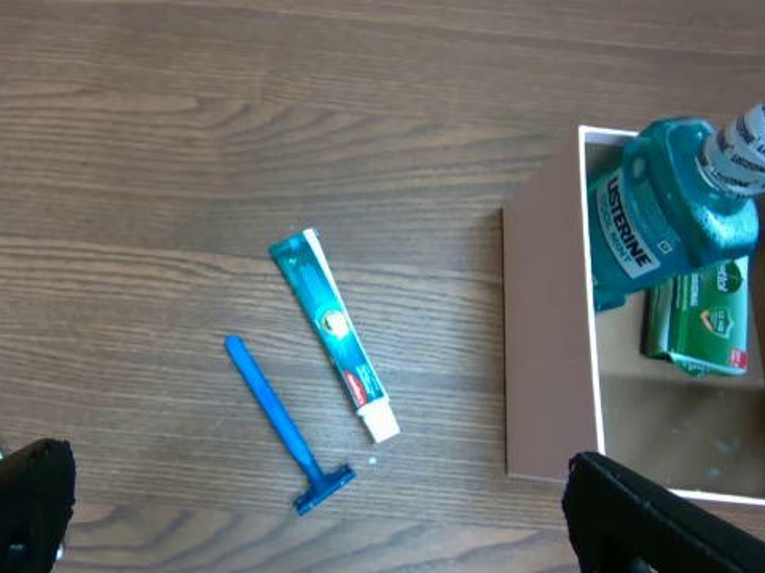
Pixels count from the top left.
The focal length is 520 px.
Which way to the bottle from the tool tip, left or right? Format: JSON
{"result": "right"}
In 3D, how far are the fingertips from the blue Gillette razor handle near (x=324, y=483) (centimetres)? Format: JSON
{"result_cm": 21.9}
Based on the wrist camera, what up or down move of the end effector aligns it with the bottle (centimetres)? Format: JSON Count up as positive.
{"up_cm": 0.3}
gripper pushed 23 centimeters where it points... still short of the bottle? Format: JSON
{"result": false}
